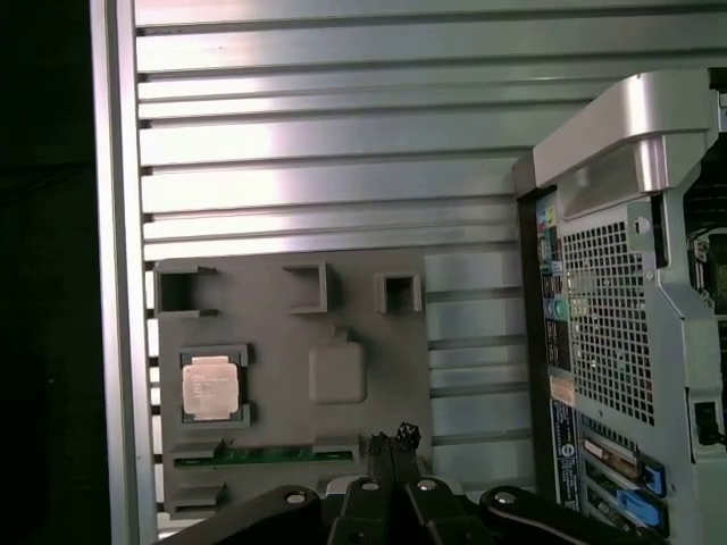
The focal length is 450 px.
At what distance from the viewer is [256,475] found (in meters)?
0.362

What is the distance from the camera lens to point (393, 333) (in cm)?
36.9

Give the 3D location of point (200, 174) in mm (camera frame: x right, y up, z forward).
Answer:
(-135, 87, 376)

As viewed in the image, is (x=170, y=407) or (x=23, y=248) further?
(x=23, y=248)

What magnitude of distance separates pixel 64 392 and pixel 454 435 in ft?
3.913

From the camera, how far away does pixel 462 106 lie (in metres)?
0.380

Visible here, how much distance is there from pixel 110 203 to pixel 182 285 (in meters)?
0.094

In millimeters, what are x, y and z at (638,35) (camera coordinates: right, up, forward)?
(239, 210, 385)

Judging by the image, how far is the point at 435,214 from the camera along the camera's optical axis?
37.8cm

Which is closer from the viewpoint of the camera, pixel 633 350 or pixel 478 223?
pixel 633 350

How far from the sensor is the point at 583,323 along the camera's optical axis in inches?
11.80

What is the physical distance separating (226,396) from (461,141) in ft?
0.928

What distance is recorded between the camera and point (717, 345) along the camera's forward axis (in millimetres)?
207

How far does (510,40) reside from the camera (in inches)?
15.05

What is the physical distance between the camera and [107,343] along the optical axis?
369mm

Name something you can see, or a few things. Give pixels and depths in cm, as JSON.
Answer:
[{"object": "slatted table", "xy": [340, 147], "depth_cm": 37.7}, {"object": "fixture block", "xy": [398, 386], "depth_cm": 36.8}, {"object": "cpu", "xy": [212, 388], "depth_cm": 34.9}]

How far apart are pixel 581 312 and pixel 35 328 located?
1349mm

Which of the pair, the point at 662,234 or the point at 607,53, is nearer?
the point at 662,234
